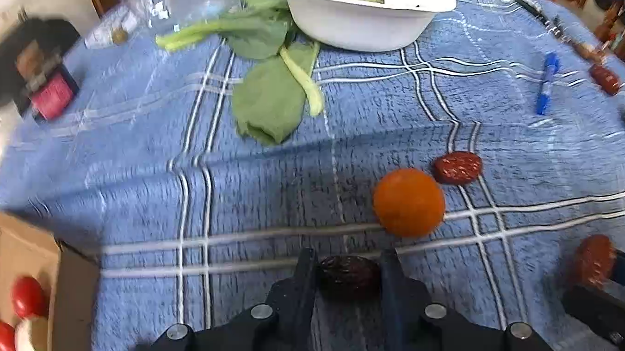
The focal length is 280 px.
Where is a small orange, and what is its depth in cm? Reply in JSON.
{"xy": [408, 197], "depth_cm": 11.7}
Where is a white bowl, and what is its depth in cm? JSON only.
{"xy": [341, 22], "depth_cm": 17.3}
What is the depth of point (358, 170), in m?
0.153
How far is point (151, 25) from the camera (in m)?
0.254
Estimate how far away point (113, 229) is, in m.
0.128
